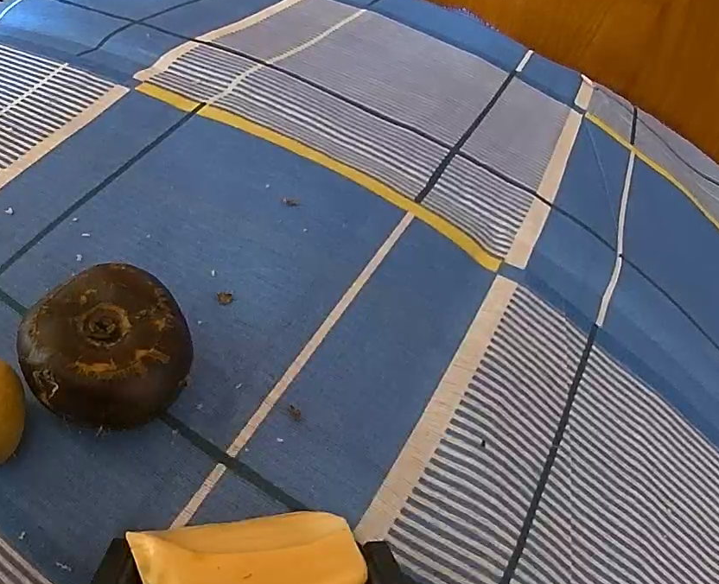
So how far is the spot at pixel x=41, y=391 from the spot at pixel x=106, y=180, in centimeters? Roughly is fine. 9
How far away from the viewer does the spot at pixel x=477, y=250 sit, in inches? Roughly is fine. 7
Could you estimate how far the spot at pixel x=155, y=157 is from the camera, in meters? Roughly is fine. 0.18
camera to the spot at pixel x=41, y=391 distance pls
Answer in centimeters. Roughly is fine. 10
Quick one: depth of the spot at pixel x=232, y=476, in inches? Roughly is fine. 5
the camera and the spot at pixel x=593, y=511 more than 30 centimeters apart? Nope.
